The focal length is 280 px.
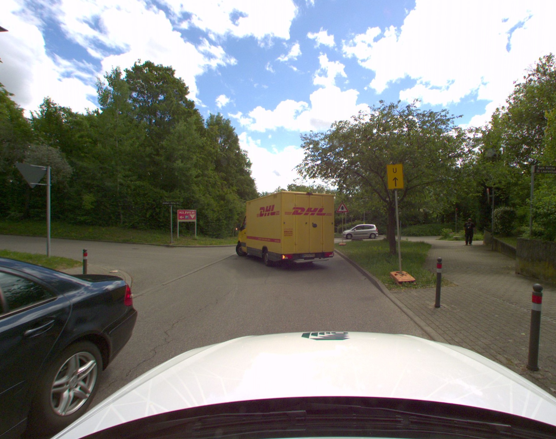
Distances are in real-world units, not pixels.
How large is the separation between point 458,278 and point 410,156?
484 centimetres

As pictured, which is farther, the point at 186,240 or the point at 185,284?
the point at 186,240

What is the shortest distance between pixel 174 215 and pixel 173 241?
2.64 m

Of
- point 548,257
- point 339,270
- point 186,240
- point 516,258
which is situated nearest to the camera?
point 548,257

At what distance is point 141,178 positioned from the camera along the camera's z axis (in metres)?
23.1

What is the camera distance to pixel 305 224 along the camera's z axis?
32.0 feet

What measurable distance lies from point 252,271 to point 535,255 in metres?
8.17

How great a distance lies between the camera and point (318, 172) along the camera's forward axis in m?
12.8

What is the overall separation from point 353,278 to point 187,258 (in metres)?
8.71

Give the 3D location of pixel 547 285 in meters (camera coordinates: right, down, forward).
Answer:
(5.99, 1.46, 5.47)

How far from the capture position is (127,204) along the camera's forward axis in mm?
21408

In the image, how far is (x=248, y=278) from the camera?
28.3ft

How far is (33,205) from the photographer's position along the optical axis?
22.3 meters

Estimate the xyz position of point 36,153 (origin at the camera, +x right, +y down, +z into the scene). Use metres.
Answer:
(-13.65, -3.71, 18.82)

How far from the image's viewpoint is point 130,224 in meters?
21.4

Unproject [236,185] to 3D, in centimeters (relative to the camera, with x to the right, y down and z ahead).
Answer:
(-424, -366, 3179)

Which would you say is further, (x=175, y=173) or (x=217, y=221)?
(x=217, y=221)

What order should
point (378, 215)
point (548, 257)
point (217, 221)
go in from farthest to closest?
1. point (378, 215)
2. point (217, 221)
3. point (548, 257)

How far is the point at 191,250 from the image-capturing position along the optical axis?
58.8 ft

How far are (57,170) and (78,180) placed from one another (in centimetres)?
251

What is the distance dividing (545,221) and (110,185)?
21653mm

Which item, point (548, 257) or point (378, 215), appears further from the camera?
point (378, 215)

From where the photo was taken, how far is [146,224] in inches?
872
